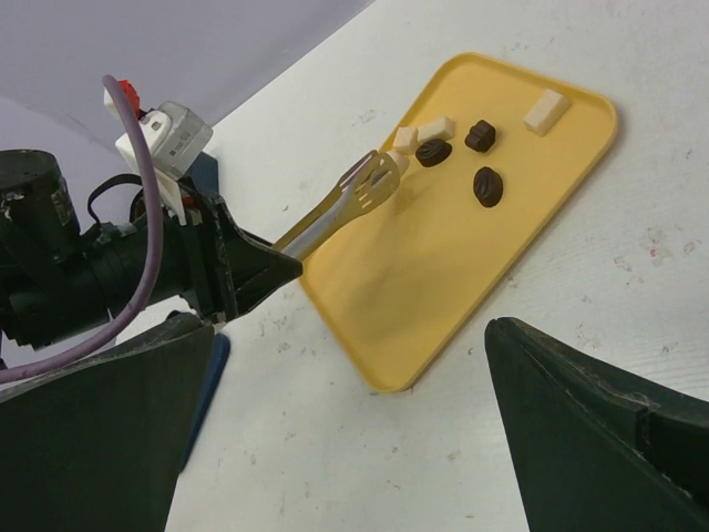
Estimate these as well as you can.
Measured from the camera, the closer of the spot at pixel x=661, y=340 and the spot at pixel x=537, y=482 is the spot at pixel x=537, y=482.
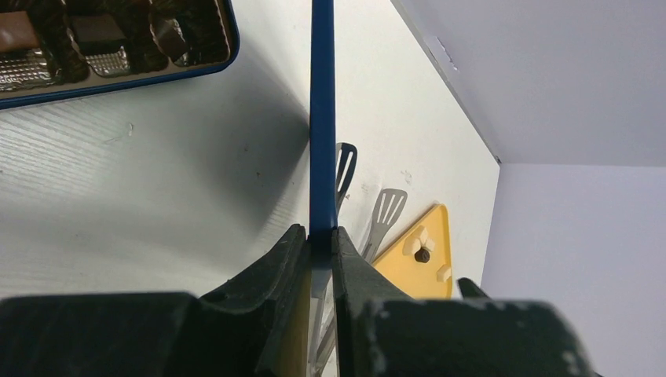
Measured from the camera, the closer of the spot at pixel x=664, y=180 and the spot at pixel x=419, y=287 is the spot at pixel x=419, y=287.
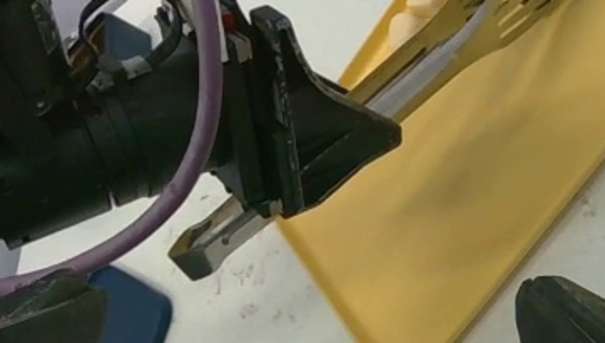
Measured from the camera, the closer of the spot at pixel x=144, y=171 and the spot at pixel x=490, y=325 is the spot at pixel x=144, y=171.
